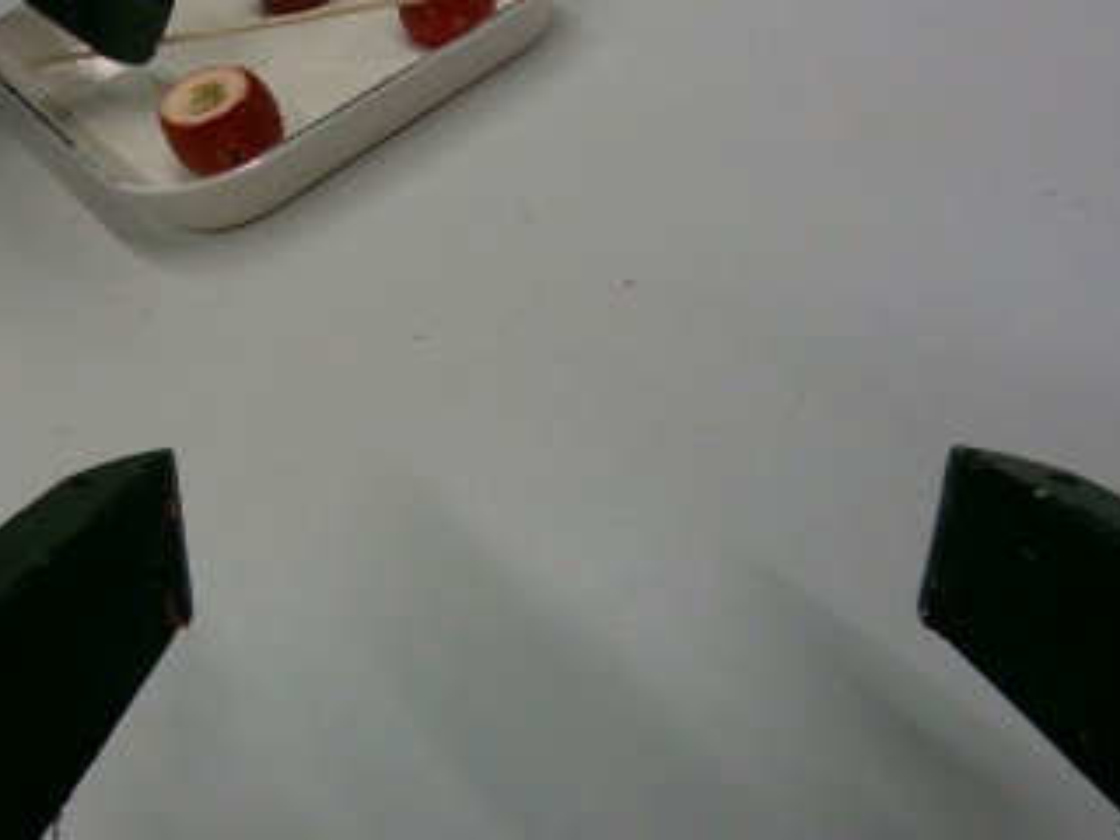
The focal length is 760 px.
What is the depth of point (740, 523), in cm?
12.8
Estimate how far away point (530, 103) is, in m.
0.210
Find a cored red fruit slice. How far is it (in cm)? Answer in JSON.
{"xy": [218, 110], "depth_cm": 18.9}
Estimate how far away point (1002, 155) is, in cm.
17.2
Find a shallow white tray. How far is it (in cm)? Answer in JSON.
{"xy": [344, 71], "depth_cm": 22.8}
